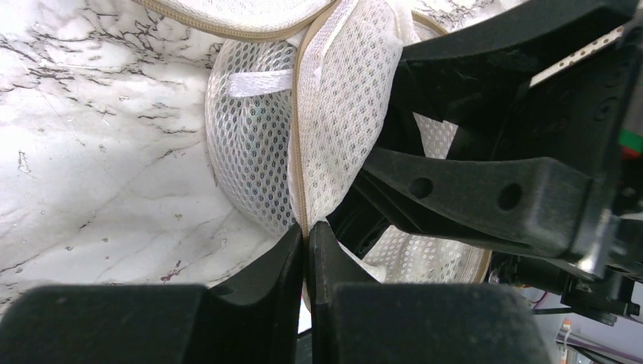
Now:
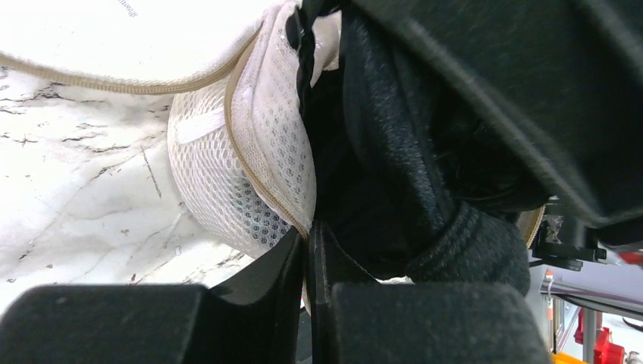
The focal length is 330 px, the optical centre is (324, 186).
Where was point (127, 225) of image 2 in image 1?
[181, 210]
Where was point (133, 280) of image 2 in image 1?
[176, 267]
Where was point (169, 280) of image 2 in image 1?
[210, 271]
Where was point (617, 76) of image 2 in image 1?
moved
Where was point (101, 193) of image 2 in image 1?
[164, 174]
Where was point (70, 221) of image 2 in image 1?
[130, 198]
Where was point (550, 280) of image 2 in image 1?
[568, 330]
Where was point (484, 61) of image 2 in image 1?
moved
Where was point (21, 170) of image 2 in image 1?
[97, 140]
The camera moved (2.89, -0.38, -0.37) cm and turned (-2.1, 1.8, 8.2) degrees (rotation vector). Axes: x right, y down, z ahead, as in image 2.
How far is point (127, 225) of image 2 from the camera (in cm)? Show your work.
Same point in image 1: (181, 210)
Lens distortion: small
With the camera's turn undone = (181, 210) rotated by (2.1, -1.8, -8.2) degrees = (173, 219)
Disparity in x = 173 − 127 = 46 px
Pixels from centre = 173 − 324 = -151 px
Depth = (focal length × move right − pixels from centre × move ahead) / disparity = (330 × 2.89 − (-151) × (-0.37)) / 46 = (953.7 − 55.87) / 46 = 897.83 / 46 = 19.5 cm
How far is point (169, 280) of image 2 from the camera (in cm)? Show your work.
Same point in image 1: (210, 271)
Lens distortion: small
With the camera's turn undone = (210, 271) rotated by (2.1, -1.8, -8.2) degrees = (212, 275)
Disparity in x = 212 − 169 = 43 px
Pixels from centre = 212 − 324 = -112 px
Depth = (focal length × move right − pixels from centre × move ahead) / disparity = (330 × 2.89 − (-112) × (-0.37)) / 43 = (953.7 − 41.44) / 43 = 912.26 / 43 = 21.2 cm
